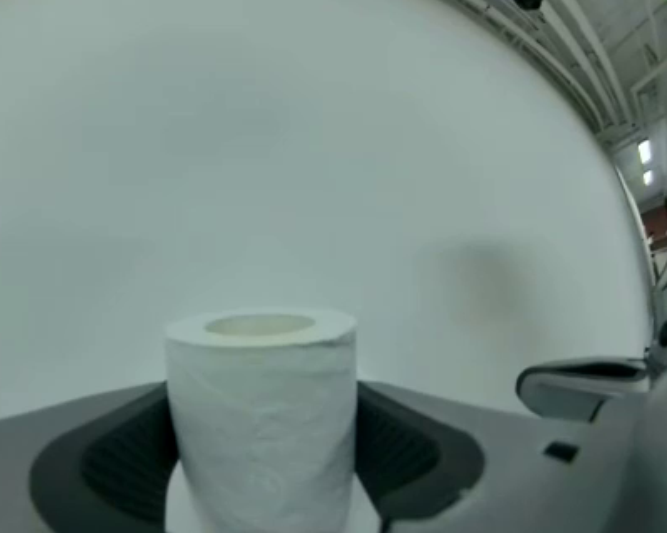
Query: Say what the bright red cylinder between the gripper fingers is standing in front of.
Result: It's white, not red; a plain pale surface.
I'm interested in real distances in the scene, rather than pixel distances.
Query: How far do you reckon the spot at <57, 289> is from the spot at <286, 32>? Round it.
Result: Looks like 44 cm.
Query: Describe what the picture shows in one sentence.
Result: A white paper roll stands upright between the dark gripper fingers, in front of a plain pale surface, with part of a room's ceiling and lights visible at the upper right.
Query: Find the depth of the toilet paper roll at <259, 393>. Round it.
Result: Somewhere near 6 cm.
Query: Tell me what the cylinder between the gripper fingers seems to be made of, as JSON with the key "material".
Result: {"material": "paper"}
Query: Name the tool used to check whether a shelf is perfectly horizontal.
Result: A spirit level
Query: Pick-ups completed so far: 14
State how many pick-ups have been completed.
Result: 14 pick-ups
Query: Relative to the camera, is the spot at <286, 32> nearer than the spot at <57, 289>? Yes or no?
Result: no
